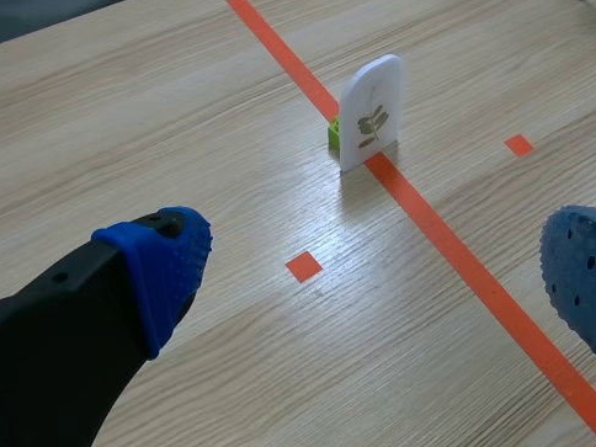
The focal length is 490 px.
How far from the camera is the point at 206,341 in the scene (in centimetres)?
33.6

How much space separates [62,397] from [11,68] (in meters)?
0.517

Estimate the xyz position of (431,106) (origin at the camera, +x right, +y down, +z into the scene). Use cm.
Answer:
(12.3, -10.8, 43.5)

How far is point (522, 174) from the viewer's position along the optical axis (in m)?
0.389

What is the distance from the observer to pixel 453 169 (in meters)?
0.396

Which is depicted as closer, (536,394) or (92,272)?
(92,272)

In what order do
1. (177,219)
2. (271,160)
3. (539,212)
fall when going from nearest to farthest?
(177,219) < (539,212) < (271,160)

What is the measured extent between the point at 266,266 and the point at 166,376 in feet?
0.326

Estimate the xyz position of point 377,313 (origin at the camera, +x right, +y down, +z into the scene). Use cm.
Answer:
(5.6, 6.3, 33.6)

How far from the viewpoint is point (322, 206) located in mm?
386

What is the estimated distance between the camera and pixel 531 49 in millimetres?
466

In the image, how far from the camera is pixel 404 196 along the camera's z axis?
0.385 metres

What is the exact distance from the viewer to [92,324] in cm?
8.6

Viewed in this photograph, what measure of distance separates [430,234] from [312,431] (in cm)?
16.5

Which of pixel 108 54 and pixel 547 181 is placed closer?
pixel 547 181

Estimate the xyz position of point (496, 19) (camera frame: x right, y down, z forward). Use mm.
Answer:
(213, -220, 495)

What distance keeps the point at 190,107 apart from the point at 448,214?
0.828 ft

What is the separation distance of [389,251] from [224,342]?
5.31 inches

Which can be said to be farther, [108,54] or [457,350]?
[108,54]

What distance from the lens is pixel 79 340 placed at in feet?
0.274

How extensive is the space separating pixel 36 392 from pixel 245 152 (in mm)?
356

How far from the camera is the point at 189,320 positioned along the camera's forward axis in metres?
0.345

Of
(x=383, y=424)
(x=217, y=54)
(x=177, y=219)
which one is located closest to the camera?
(x=177, y=219)
